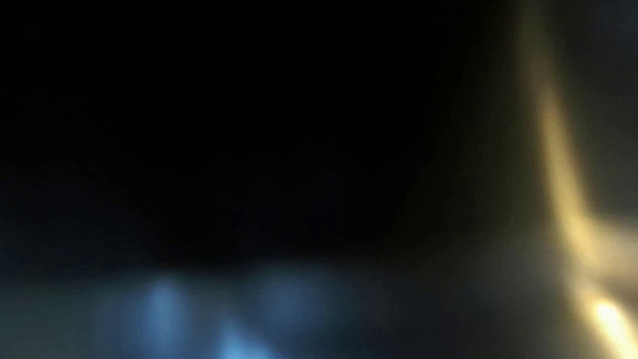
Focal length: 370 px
In camera coordinates, the surface at (390, 311) has a depth of 4.0 cm.
The distance between the lens and the surface at (412, 308) is 4.1 cm.
In camera coordinates, the surface at (420, 301) has a depth of 4.1 cm.
